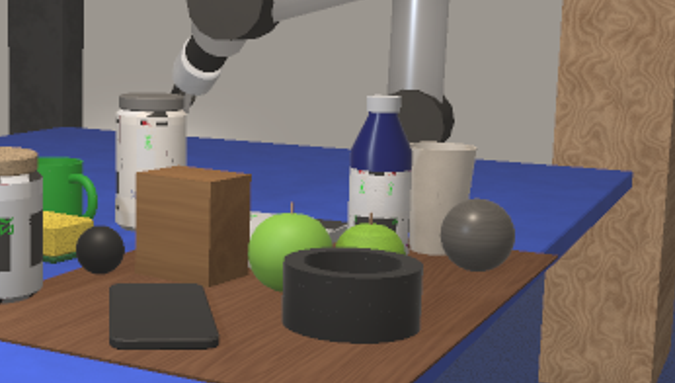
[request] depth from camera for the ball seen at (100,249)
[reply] The image puts the ball seen at (100,249) at a depth of 96.5 centimeters.
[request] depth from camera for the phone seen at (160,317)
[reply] The image puts the phone seen at (160,317) at a depth of 83.2 centimeters.
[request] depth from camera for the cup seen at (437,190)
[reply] The image puts the cup seen at (437,190) at a depth of 111.2 centimeters.
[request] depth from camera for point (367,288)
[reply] The image puts point (367,288) at a depth of 81.5 centimeters.
